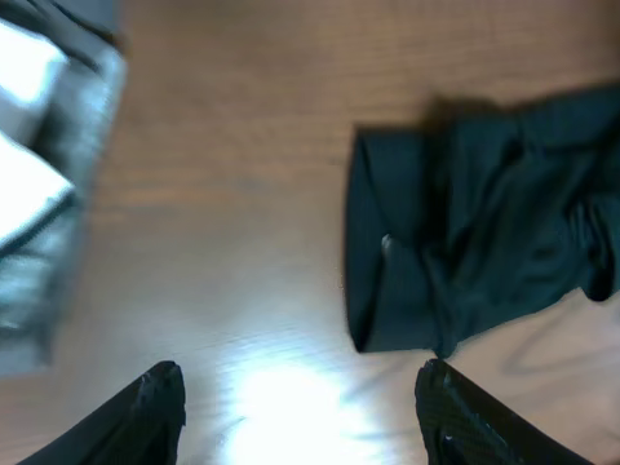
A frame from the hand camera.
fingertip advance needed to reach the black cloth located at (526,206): 10.1 in
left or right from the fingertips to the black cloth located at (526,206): right
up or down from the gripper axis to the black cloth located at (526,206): down
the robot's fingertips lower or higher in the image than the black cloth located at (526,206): lower
